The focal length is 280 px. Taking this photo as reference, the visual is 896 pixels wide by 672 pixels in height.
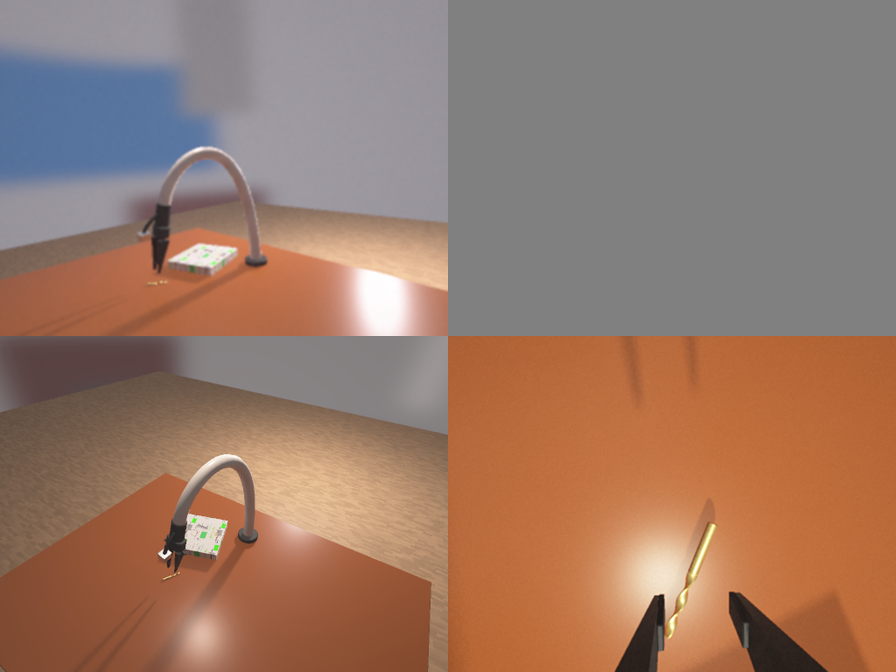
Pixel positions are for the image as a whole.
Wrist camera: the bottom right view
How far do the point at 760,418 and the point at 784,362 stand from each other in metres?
0.04

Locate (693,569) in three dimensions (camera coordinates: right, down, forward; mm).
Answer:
(13, 39, 165)

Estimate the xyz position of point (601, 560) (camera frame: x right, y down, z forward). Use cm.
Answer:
(-4.1, 3.4, 16.5)

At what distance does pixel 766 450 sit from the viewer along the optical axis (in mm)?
177

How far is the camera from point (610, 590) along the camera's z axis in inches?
6.52

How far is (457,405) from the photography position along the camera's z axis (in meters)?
0.16

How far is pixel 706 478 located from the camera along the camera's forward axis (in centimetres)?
17.2

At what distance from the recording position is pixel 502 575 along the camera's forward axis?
15.9 cm

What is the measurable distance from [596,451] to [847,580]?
0.592 feet

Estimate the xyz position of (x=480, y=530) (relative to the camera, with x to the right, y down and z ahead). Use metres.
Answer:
(-0.107, 0.015, 0.158)

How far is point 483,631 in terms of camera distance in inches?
6.20

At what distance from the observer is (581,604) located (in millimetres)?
164

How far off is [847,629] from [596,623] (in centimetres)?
16.2

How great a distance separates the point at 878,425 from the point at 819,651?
0.15 meters

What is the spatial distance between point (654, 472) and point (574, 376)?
2.81 inches

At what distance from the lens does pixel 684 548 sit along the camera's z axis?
17.1cm

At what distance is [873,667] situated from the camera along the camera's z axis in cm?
18.4

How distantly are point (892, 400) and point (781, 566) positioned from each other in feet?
0.43
